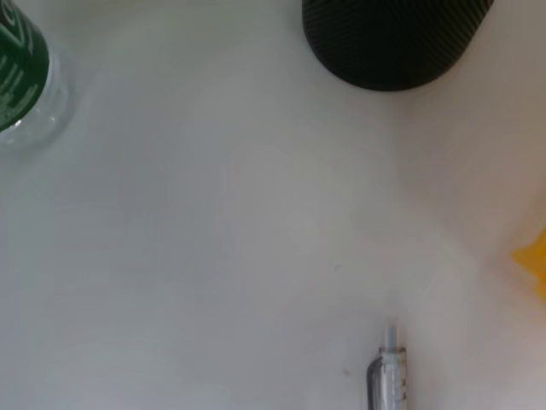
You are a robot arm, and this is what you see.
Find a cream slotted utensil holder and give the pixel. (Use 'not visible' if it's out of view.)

not visible

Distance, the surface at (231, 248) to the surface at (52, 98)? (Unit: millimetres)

98 mm

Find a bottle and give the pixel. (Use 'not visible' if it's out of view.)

(26, 77)

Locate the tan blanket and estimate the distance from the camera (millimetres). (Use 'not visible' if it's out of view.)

not visible

